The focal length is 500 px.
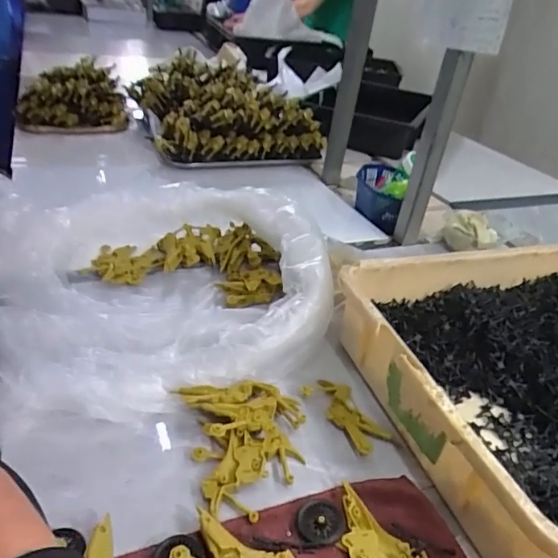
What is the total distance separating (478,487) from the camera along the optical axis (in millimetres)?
401

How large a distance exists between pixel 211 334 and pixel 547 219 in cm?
84.1

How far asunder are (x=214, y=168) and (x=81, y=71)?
1.373 feet

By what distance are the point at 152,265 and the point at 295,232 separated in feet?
0.707

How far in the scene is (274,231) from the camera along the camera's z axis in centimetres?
66.0

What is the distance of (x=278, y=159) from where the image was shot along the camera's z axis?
1.079 meters

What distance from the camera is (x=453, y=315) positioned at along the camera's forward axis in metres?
0.610

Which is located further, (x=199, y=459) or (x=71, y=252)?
(x=71, y=252)

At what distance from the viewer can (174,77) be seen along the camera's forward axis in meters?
1.141

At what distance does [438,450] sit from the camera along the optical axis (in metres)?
0.447

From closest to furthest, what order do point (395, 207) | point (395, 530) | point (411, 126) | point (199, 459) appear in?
point (395, 530), point (199, 459), point (395, 207), point (411, 126)

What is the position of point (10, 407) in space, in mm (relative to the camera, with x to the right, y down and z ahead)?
(-243, 116, 451)

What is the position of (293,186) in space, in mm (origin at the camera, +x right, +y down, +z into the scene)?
(31, -189, 1024)

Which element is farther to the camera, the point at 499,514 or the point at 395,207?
the point at 395,207

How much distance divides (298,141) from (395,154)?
26.7 cm

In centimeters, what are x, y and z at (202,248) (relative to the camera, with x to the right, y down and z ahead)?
(-11.1, -4.5, 72.3)

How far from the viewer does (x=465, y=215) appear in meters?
0.841

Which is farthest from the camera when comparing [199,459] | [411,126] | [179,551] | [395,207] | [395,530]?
[411,126]

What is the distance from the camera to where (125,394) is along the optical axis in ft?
1.579

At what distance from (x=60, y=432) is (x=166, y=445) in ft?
0.309

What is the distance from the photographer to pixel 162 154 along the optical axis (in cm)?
102.7

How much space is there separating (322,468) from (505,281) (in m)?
0.382
